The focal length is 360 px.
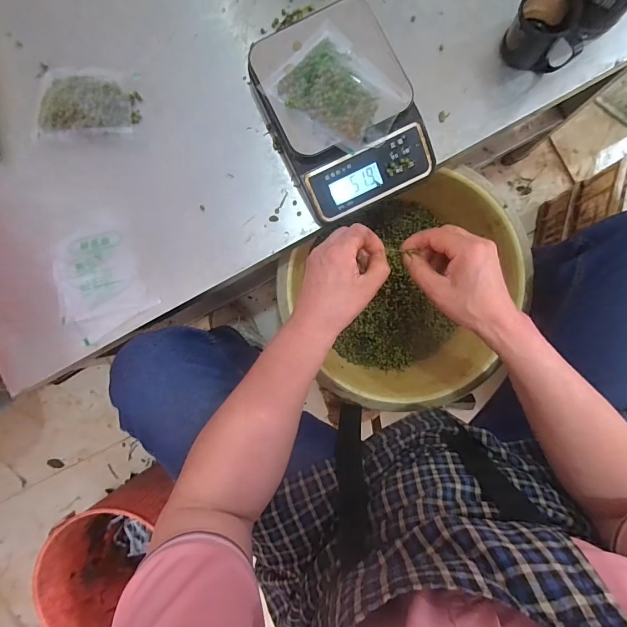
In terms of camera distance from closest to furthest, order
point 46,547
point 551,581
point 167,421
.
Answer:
point 551,581
point 167,421
point 46,547

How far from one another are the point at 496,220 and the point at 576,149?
0.586m

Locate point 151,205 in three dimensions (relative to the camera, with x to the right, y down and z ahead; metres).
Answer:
(-0.199, -0.134, 0.445)

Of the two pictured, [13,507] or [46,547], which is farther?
[13,507]

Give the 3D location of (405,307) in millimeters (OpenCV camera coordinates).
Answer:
(165, -10, 644)

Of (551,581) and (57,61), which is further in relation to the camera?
(57,61)

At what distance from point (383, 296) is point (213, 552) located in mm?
456

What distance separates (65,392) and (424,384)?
2.982ft

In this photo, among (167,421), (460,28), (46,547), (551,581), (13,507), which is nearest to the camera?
(551,581)

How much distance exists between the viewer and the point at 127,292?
1.454ft

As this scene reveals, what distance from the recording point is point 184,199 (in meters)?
0.444

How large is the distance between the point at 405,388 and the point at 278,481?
290mm

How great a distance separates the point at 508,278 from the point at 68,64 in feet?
2.226

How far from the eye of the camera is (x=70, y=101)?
44.2 centimetres

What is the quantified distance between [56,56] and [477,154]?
0.677 metres

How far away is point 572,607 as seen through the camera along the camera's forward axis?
20.2 centimetres

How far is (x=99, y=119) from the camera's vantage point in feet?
1.472

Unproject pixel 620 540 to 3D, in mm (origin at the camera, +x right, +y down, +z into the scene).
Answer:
(242, 179, 285)

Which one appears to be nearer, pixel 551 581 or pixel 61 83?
pixel 551 581

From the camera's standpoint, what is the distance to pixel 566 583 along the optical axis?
21.2 centimetres

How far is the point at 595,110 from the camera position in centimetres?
89.1

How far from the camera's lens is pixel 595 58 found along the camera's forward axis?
0.425m

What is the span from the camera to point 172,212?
1.451ft
